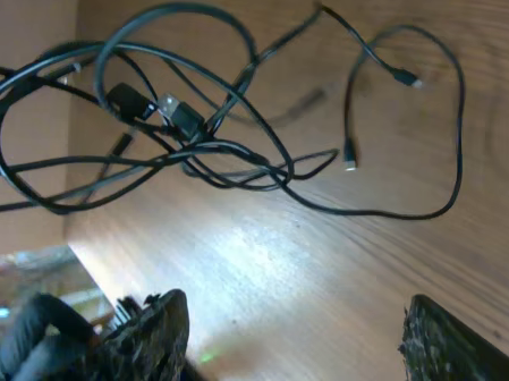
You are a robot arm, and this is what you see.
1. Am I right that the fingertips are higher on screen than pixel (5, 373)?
yes
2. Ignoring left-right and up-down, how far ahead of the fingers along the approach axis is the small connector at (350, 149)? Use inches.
9.7 in
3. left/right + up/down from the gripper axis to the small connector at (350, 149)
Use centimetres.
4.4 cm to the right; 4.7 cm down
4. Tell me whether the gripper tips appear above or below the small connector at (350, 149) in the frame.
below
